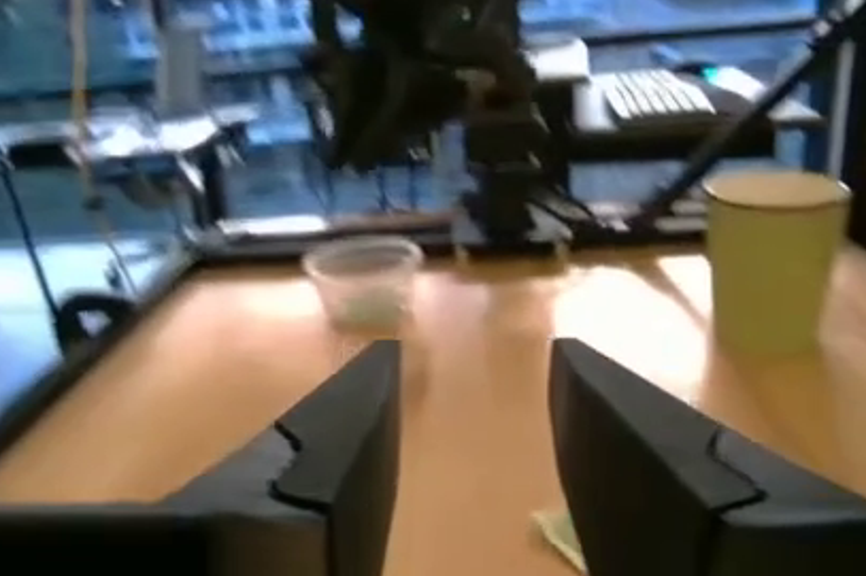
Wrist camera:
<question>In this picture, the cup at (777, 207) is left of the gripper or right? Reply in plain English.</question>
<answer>In this image, the cup at (777, 207) sits on the gripper's right.</answer>
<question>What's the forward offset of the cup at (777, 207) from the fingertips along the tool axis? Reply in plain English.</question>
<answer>In the gripper's forward direction, the gap from the tips to the cup at (777, 207) measures 35.1 cm.</answer>
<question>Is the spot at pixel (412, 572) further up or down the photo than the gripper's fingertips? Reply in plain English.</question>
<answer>In the photo, the spot at pixel (412, 572) appears further down.</answer>
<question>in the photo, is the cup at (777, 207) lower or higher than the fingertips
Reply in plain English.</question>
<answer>The cup at (777, 207) is higher in the photo.</answer>
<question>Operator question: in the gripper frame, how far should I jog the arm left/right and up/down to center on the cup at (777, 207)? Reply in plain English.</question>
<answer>Aligning the claw with the cup at (777, 207) in the gripper frame takes 23.3 cm to the right and 7.4 cm down.</answer>
